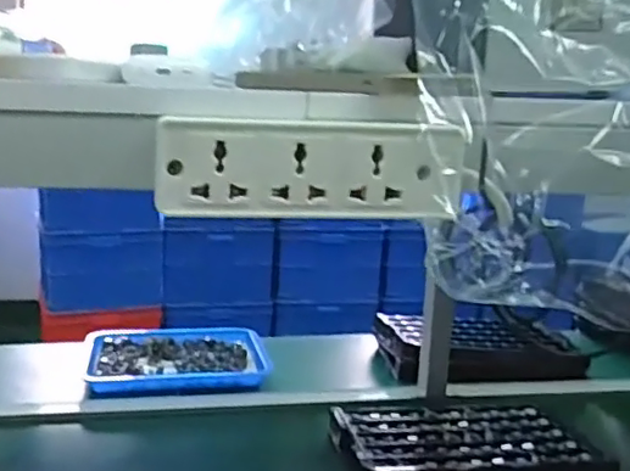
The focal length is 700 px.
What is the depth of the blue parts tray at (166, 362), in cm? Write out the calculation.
Opposite edges: (87, 366), (272, 362)
Physical span ≈ 34.6 cm
Apparent span = sqrt((272 - 87)^2 + (366 - 362)^2) = 185 px
Depth = focal length * physical span / apparent span = 700 * 34.6 / 185 = 130.9 cm
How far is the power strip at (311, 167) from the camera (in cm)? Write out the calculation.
Opposite edges: (155, 163), (462, 169)
Physical span ≈ 16.2 cm
Apparent span = sqrt((462 - 155)^2 + (169 - 163)^2) = 307 px
Depth = focal length * physical span / apparent span = 700 * 16.2 / 307 = 36.9 cm
